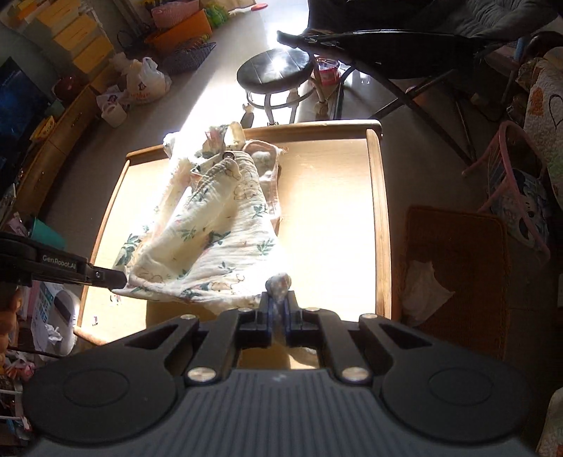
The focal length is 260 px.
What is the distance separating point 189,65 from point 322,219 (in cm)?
182.5

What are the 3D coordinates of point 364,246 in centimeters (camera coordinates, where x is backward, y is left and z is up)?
(-29.3, -10.0, -1.4)

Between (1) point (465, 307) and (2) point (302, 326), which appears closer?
(2) point (302, 326)

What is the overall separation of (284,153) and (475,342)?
2.107 ft

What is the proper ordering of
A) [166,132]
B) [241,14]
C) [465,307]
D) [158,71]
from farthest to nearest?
[241,14] > [158,71] > [166,132] > [465,307]

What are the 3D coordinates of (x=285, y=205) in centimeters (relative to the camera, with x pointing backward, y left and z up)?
(-34.1, -0.9, 3.8)

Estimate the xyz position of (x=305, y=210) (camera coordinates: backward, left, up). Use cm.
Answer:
(-33.1, -3.5, 3.0)

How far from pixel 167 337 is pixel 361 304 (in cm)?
23.5

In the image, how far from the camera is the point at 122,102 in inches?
58.10

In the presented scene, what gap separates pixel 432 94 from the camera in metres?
0.931

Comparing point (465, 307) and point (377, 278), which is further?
point (465, 307)

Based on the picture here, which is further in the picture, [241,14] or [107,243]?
[241,14]

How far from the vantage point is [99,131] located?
5.110 ft

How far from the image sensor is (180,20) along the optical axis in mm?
1433

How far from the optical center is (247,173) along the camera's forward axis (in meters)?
0.267

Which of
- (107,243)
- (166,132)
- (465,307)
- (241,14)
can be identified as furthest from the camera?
(241,14)

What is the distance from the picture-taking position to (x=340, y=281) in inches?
11.19

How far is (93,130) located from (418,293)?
92.25 inches

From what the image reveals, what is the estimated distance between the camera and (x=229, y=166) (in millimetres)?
267

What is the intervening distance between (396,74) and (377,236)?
0.548m

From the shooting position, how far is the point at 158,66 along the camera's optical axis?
59.47 inches

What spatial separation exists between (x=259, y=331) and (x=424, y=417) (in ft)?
0.210

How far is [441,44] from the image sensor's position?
1.323ft
